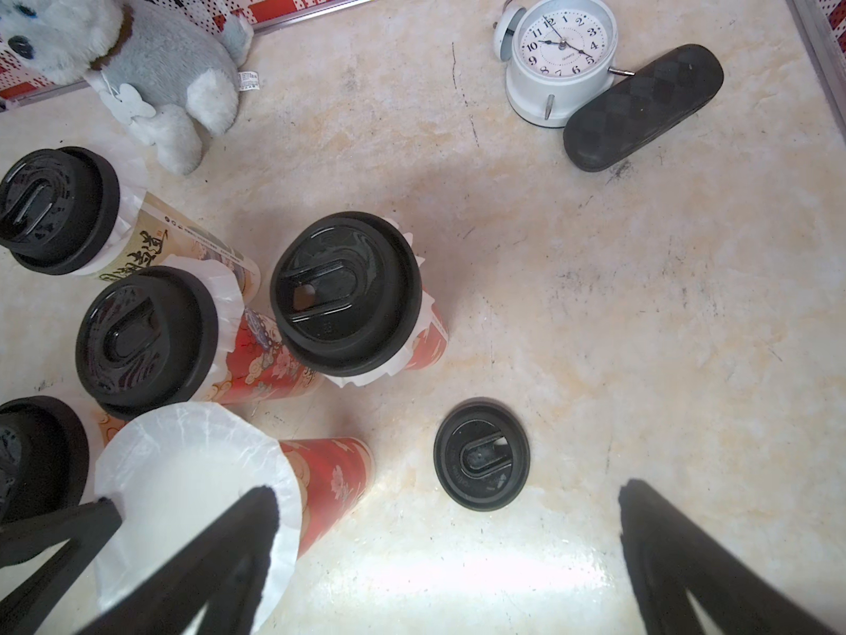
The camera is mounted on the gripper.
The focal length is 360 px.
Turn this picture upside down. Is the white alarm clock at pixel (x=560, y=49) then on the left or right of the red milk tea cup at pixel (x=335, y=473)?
left

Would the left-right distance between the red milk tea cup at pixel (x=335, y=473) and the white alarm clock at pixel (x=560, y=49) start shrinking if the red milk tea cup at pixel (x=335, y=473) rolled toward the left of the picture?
no

